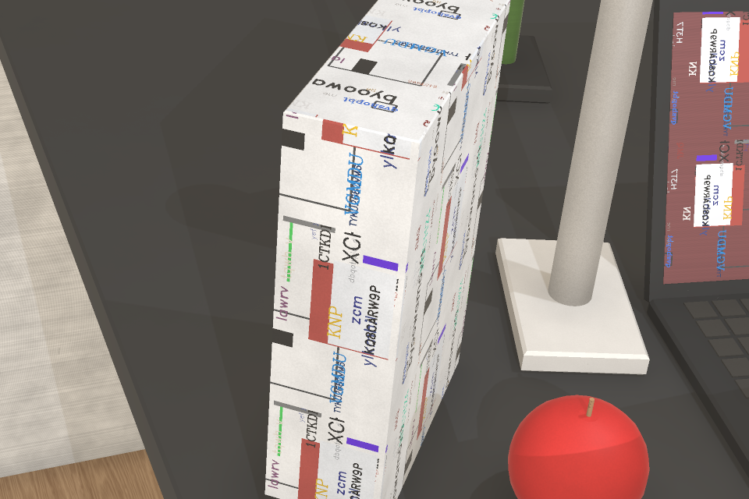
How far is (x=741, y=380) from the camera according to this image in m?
0.795

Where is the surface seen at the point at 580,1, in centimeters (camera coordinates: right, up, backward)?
(19.1, 22.9, -127.4)

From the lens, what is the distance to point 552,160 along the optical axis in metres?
1.020

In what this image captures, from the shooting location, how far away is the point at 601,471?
661 mm

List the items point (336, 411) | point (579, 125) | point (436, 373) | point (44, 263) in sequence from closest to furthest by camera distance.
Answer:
point (336, 411), point (436, 373), point (579, 125), point (44, 263)

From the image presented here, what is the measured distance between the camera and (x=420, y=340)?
2.173 ft

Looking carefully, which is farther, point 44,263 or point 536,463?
point 44,263

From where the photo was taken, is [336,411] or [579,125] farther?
[579,125]

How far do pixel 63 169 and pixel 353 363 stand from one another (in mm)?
406

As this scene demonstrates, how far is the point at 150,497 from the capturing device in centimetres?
191.1

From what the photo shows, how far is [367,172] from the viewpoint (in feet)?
1.859

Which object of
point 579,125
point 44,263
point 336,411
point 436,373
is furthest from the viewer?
point 44,263

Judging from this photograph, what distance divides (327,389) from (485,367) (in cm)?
19.4

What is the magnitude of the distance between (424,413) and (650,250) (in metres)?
0.208

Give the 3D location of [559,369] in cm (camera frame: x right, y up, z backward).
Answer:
(10.8, -7.0, -80.6)

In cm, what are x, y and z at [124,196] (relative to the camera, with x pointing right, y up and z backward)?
(-16.9, 3.6, -93.2)

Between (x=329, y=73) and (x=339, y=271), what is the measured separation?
86 millimetres

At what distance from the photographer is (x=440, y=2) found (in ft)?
2.193

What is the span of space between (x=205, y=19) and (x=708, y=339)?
0.552 metres

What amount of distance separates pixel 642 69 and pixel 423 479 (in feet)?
1.820

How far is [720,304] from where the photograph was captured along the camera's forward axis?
0.858m

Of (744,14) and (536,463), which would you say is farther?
(744,14)

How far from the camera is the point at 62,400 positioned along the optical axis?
1887 millimetres
